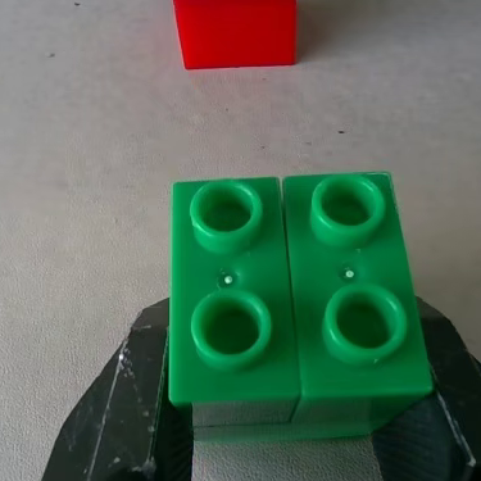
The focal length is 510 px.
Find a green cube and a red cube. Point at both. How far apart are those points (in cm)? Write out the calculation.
Green cube: pixel (300, 304), depth: about 6.9 cm
Red cube: pixel (232, 18), depth: about 13.8 cm
Gap in the image plane: about 7.5 cm
Depth gap = 13.8 - 6.9 = 6.9 cm
Straight-line distance = sqrt(gap in the image plane^2 + depth gap^2) = sqrt(7.5^2 + 6.9^2) = 10.2 cm
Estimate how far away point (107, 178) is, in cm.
13.4
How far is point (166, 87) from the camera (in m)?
0.149
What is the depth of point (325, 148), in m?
0.136
